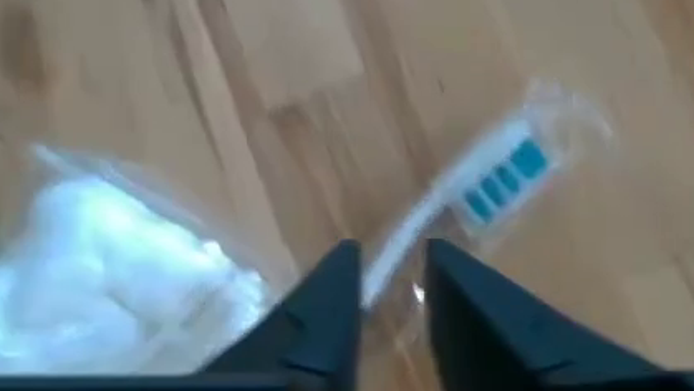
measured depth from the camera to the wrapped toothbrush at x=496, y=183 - 0.16 m.
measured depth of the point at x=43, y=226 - 0.15 m.
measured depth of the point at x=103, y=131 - 0.17 m.
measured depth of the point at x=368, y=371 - 0.16 m.
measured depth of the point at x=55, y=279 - 0.14 m.
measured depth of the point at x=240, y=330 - 0.15 m.
